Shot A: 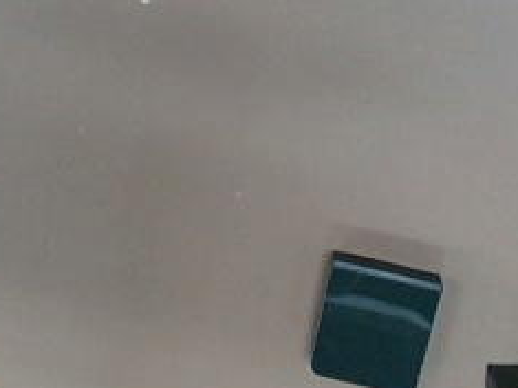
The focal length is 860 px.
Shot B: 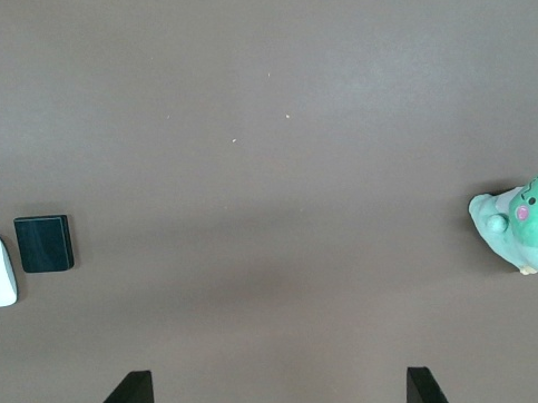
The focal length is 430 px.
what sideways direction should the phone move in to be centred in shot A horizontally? left
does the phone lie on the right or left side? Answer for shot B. left
